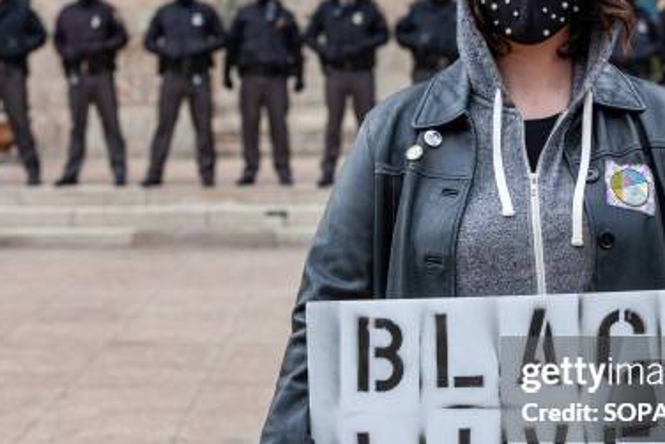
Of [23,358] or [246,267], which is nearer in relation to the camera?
[23,358]

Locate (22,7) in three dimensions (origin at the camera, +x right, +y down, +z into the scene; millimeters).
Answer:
(-2860, -1972, 19686)

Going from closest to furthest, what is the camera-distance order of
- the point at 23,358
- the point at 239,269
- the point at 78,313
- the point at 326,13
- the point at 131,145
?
the point at 23,358
the point at 78,313
the point at 239,269
the point at 326,13
the point at 131,145

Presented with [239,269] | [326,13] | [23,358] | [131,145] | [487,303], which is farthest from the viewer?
[131,145]

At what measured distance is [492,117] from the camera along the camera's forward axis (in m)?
3.62

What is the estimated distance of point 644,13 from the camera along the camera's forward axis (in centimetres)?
2065

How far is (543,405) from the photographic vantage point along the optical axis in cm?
340

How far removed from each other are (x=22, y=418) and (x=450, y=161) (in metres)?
5.93

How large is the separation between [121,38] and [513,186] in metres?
16.2

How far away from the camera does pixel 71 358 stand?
11.0m

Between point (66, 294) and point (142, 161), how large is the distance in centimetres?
942

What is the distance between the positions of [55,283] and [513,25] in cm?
1144

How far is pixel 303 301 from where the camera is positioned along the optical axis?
360cm

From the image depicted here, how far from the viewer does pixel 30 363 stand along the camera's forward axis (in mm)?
10802

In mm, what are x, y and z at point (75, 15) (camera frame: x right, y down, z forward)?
(-2361, -1899, 19590)

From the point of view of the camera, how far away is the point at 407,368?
3.44 metres

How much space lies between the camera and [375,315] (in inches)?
136

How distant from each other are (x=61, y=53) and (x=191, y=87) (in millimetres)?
1257

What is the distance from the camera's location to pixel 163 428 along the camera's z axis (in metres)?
8.93

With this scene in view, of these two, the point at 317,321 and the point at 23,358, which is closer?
the point at 317,321

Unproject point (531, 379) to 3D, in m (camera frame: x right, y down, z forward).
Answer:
(0.32, 0.25, 3.40)

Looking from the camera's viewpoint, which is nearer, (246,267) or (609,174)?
(609,174)

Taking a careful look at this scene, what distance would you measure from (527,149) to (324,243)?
15.1 inches
